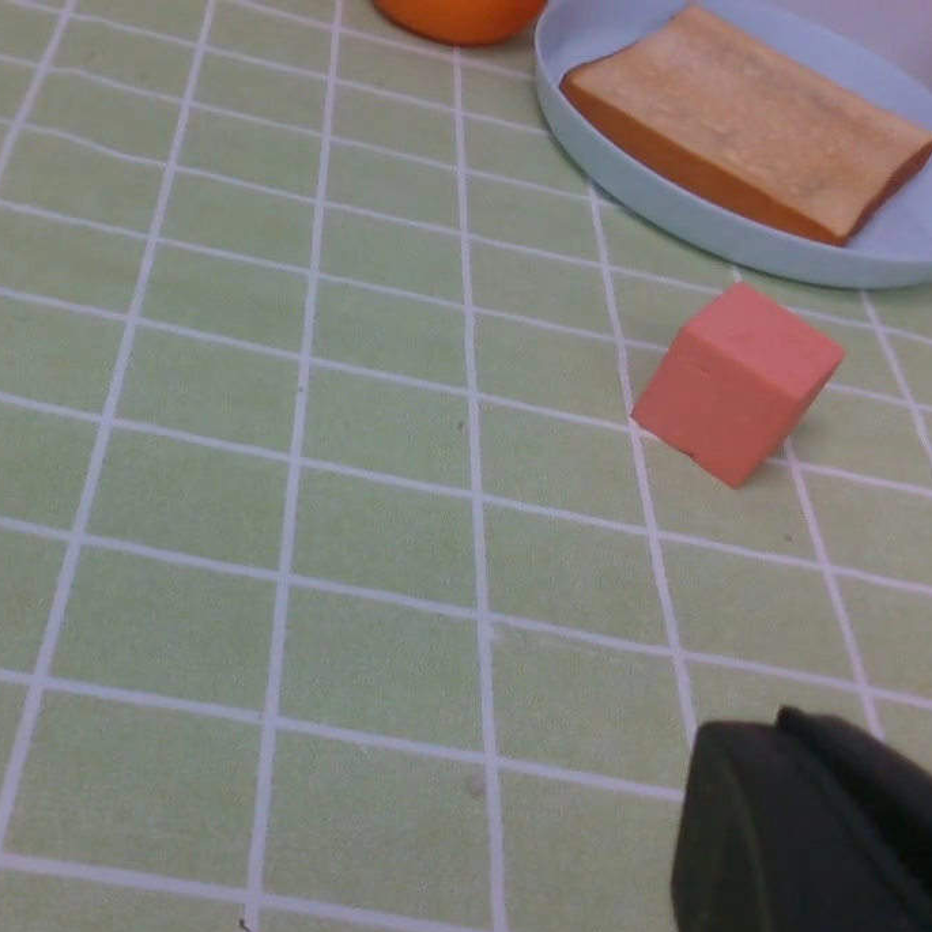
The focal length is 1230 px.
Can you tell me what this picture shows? A dark gripper reaches over a green checked cloth with a pinkish-red block, a pale blue plate holding what looks like a slice of toast, and part of an orange object at the top edge.
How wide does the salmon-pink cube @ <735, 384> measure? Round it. 4 cm
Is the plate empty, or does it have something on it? It has something on it
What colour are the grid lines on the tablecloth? The grid lines are a pale lavender-white.
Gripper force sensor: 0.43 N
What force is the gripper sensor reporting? 0.43 N
